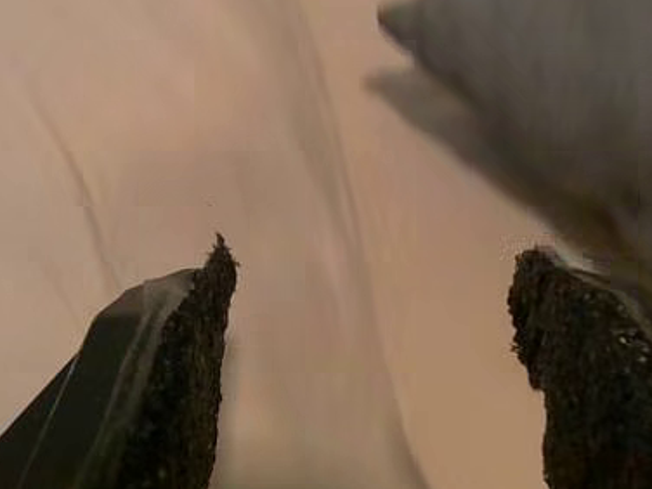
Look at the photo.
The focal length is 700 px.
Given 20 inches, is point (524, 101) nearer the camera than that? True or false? true
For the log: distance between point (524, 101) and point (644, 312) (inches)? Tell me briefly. Looks like 6.4 inches.
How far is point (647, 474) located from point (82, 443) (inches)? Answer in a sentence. My estimate is 2.1 inches.
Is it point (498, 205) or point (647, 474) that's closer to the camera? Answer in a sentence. It's point (647, 474).
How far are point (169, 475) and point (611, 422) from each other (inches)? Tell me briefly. Around 1.9 inches, point to point.
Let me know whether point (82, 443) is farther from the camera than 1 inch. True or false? true
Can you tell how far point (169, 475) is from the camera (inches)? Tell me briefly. Close to 2.8 inches.
